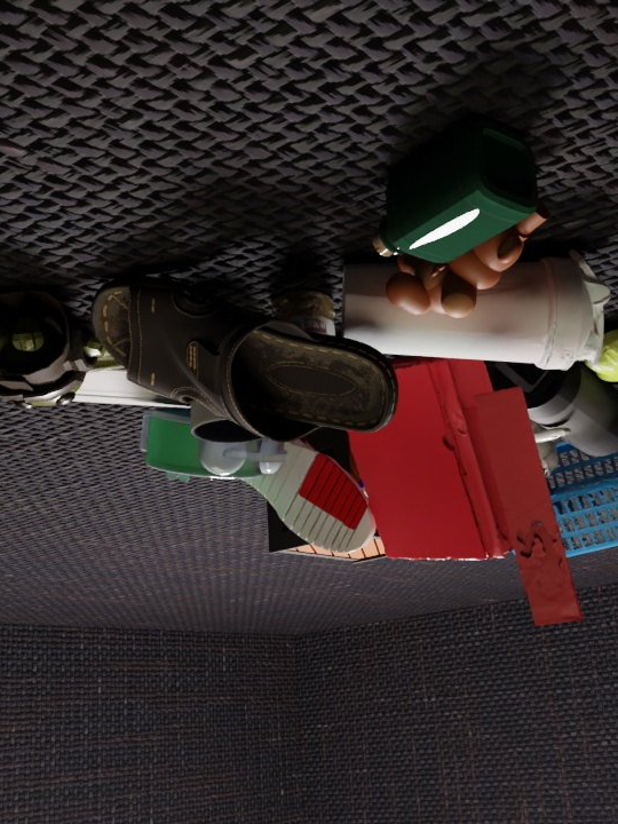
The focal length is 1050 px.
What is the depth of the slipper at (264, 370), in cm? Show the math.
Opposite edges: (92, 324), (394, 417)
Physical size across the view ~ 25.3 cm
Apparent size = sqrt((394 - 92)**2 + (417 - 324)**2) = 316 px
Distance from the camera = focal length * physical size / apparent size = 1050 * 25.3 / 316 = 84.1 cm
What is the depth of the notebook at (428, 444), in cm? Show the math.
Opposite edges: (351, 442), (529, 442)
Physical size across the view ~ 21.0 cm
Apparent size = 529 - 351 = 178 px
Distance from the camera = focal length * physical size / apparent size = 1050 * 21.0 / 178 = 123.9 cm
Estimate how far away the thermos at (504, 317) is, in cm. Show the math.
Opposite edges: (342, 314), (604, 314)
Physical size across the view ~ 21.9 cm
Apparent size = 604 - 342 = 262 px
Distance from the camera = focal length * physical size / apparent size = 1050 * 21.9 / 262 = 87.8 cm
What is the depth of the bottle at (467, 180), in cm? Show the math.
Opposite edges: (376, 246), (533, 157)
Physical size across the view ~ 12.4 cm
Apparent size = sqrt((533 - 376)**2 + (246 - 157)**2) = 180 px
Distance from the camera = focal length * physical size / apparent size = 1050 * 12.4 / 180 = 72.3 cm
